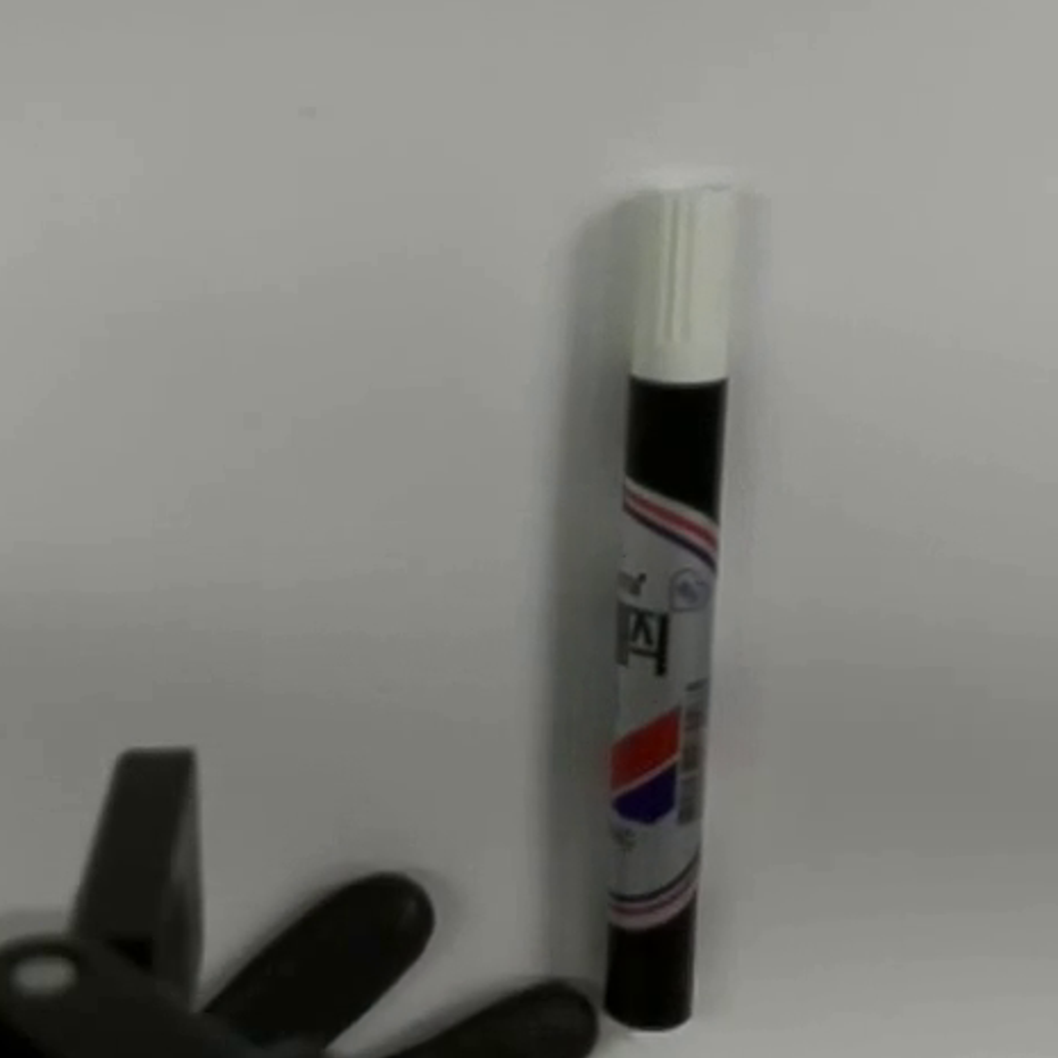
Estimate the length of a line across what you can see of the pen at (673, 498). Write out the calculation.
Real size: about 14.4 cm
Opposite edges: (659, 1027), (682, 188)
Size in the image = sqrt((682 - 659)^2 + (1027 - 188)^2) = 839 px
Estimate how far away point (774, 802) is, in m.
0.294
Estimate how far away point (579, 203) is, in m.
0.259
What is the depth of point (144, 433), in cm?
27.6
